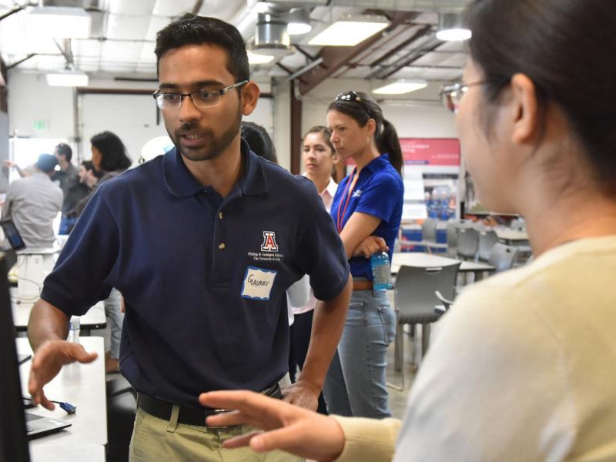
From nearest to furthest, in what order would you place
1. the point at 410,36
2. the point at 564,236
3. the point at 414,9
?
the point at 564,236 < the point at 414,9 < the point at 410,36

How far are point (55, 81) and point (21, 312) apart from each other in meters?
7.53

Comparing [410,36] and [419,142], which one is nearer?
[410,36]

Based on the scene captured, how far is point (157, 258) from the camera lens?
1358mm

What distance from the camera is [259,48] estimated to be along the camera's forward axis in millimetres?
7013

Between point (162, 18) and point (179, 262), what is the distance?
7.62 m

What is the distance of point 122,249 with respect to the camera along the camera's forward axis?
1386mm

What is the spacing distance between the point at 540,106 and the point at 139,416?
111 cm

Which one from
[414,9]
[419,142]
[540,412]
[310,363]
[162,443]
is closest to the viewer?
[540,412]

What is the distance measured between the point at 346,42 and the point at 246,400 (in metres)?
7.03

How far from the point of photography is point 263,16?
693cm

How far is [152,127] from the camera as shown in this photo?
12084 millimetres

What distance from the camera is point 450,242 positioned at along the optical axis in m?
9.37

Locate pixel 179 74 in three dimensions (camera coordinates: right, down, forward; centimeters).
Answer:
(-29, -35, 145)

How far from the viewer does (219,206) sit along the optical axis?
4.75ft

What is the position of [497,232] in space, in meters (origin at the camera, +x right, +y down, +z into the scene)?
(2.42, 0.01, 8.44)

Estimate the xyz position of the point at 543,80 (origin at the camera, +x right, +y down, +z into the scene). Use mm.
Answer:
(236, -151, 666)

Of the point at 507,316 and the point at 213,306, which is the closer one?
the point at 507,316

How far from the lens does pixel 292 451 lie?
0.90m

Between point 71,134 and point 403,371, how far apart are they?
8.78m

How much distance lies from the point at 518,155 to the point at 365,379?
7.38ft

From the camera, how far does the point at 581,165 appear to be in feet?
2.28

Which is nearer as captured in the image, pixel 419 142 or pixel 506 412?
pixel 506 412
